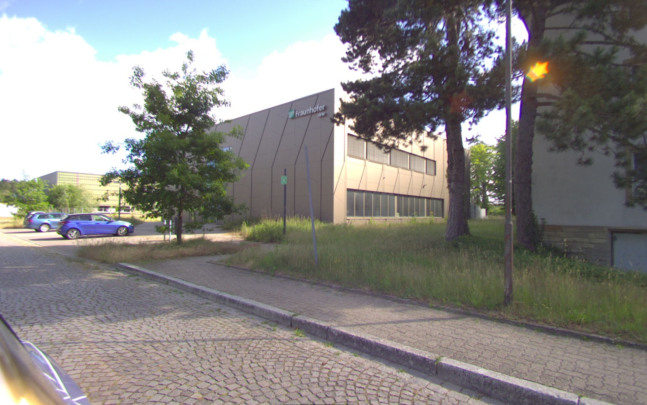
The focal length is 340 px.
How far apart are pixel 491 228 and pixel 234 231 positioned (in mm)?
18726

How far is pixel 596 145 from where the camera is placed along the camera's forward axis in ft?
25.2

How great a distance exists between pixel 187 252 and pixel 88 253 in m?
3.82

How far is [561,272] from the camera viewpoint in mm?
7018

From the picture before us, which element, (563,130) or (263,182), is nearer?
(563,130)

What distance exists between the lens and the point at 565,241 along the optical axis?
48.6 feet

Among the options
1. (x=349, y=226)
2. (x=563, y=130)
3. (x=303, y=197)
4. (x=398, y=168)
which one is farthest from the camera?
(x=398, y=168)

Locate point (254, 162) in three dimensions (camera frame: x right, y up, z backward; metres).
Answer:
(-5.61, 3.34, -29.60)

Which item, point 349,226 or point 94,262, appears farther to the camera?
point 349,226

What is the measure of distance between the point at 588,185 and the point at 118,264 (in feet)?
59.2

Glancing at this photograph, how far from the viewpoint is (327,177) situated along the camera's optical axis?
24.1 m

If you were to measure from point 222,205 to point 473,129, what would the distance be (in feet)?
30.1

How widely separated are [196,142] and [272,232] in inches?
233

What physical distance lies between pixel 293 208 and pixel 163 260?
16.5 metres

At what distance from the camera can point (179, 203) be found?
13384 mm

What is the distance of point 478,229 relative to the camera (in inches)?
920

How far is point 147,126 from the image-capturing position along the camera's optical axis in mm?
10945

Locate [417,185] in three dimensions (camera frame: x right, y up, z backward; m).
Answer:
(9.78, 1.48, -33.29)

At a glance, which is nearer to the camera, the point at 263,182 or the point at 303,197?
the point at 303,197

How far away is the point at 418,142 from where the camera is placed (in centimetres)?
1035

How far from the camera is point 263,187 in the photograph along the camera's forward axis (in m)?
28.6

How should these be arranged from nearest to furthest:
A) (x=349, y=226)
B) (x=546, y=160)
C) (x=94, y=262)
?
1. (x=94, y=262)
2. (x=546, y=160)
3. (x=349, y=226)

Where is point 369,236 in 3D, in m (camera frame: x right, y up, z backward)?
(2.75, -1.86, -18.21)
